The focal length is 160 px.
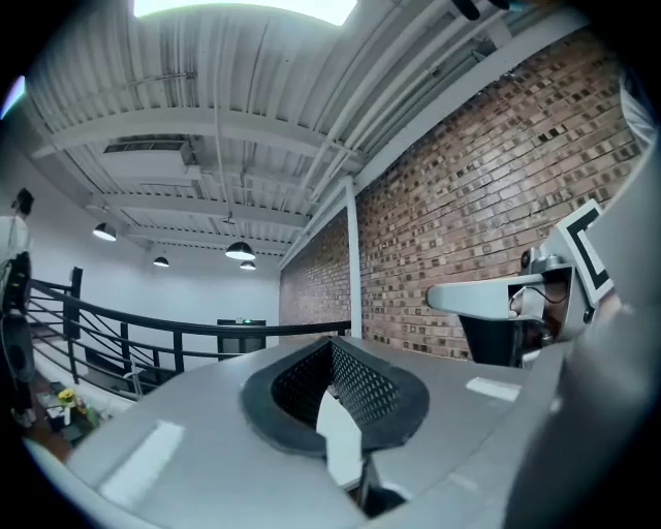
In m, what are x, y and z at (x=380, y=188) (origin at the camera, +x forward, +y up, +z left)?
(1.391, 0.717, -0.468)

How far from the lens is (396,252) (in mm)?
1187

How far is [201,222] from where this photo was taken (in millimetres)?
3301

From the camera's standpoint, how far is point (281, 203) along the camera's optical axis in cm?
290.0

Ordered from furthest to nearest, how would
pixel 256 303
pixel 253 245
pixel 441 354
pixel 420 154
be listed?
pixel 256 303, pixel 253 245, pixel 420 154, pixel 441 354

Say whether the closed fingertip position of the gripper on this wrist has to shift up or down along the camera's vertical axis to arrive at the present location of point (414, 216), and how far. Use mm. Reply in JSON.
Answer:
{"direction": "up", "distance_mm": 392}

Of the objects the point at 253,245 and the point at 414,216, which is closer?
the point at 414,216

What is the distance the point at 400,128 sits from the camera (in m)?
1.360

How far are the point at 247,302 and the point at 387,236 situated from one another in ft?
19.130

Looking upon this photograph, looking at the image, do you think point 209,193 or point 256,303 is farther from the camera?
point 256,303

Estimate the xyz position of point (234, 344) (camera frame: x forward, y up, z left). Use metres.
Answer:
(5.586, -3.481, 4.120)

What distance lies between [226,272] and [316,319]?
14.718 ft

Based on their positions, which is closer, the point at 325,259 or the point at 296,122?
the point at 296,122

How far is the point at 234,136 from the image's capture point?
1.143 m

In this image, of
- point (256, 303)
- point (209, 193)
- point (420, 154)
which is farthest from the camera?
point (256, 303)

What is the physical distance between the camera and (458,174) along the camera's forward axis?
2.411 feet

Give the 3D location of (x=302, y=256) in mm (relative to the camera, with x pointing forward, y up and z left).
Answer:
(3701, 146, 717)

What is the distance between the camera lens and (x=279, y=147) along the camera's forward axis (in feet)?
4.443

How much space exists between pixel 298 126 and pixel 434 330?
7.287 feet

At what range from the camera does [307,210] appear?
3195 mm

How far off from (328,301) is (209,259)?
519.2cm

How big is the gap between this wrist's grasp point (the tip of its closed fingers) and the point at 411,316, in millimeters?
1090

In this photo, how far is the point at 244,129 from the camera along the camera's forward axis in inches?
43.12

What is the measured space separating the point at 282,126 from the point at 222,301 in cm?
577.4

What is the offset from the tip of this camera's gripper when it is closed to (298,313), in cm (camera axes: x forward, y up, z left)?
(341.6, -113.9, 78.1)

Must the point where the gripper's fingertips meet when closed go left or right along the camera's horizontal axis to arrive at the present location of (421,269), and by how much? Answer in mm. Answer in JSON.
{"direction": "right", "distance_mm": 596}

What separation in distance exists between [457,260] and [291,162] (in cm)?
221.7
